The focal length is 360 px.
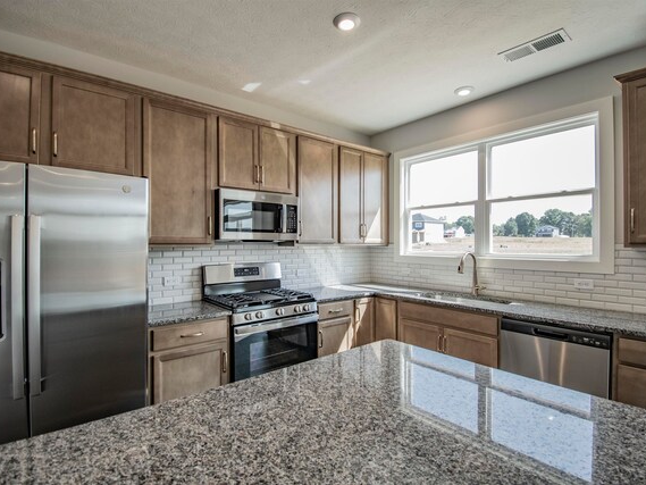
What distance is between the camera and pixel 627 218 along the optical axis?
7.66ft

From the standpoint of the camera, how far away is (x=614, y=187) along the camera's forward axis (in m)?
2.65

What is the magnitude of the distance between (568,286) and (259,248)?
2.65 m

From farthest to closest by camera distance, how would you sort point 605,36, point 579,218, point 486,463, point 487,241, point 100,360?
point 487,241 → point 579,218 → point 605,36 → point 100,360 → point 486,463

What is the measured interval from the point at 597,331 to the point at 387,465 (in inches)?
82.4

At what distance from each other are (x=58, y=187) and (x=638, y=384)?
3.31 metres

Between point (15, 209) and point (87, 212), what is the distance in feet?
0.97

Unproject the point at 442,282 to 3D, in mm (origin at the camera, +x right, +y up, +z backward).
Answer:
(1229, -410, -3741)

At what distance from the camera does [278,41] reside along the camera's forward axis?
2.40m

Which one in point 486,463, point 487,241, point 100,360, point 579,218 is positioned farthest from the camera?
point 487,241

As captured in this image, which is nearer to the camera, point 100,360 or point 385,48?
point 100,360

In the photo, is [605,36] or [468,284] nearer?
[605,36]

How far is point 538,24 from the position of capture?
2.25 meters

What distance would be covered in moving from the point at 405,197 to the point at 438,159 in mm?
554

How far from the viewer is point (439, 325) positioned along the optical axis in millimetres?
3047

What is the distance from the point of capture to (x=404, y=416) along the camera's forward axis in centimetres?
99

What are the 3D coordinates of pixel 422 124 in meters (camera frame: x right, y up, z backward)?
(1.08, 1.28, -3.93)

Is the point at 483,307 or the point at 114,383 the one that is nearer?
the point at 114,383

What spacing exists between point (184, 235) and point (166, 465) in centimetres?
212

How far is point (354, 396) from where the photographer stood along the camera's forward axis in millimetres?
1116

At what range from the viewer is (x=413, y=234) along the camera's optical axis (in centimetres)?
416

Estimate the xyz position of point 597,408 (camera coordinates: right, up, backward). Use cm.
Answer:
(79, -48, -106)

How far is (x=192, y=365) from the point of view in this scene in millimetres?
2409
